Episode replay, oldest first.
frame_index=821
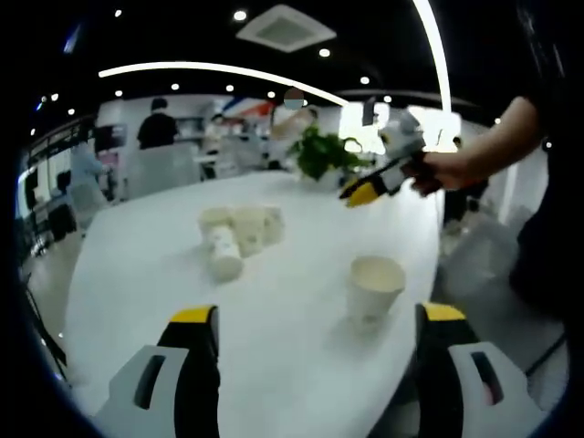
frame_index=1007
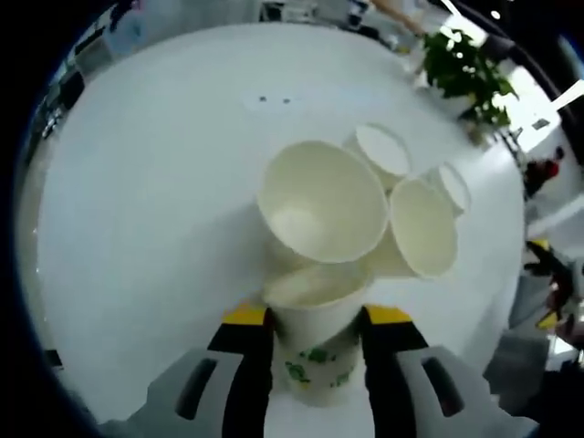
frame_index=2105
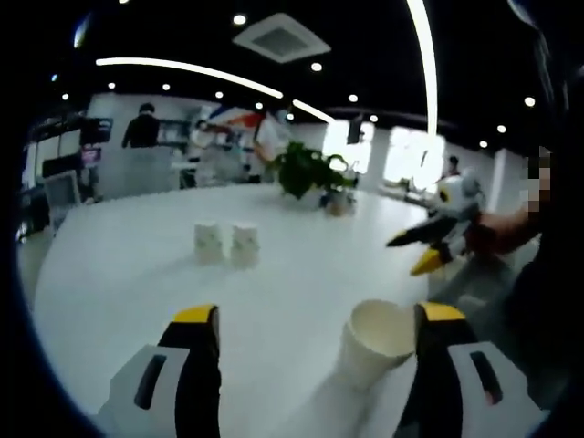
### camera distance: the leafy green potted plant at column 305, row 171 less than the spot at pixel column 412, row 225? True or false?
True

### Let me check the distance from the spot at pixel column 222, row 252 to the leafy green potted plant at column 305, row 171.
20.2 inches

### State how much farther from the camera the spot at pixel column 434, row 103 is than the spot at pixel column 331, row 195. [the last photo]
64.8 inches

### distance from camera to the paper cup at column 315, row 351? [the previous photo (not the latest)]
3.4 inches

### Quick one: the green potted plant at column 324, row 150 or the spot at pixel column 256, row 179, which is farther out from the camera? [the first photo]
The spot at pixel column 256, row 179

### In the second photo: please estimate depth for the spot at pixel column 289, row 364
3.7 inches

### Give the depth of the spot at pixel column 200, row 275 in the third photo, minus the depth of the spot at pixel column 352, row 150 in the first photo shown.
-21.1 inches

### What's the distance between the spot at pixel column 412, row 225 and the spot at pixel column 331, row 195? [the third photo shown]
19.0 inches

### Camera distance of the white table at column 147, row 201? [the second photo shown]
5.7 inches

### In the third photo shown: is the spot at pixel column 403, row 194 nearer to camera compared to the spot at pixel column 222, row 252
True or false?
False

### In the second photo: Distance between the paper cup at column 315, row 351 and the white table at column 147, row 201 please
7.9 inches

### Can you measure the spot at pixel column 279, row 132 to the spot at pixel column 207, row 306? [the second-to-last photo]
8.0 inches

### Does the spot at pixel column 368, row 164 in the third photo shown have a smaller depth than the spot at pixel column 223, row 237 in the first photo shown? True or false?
False

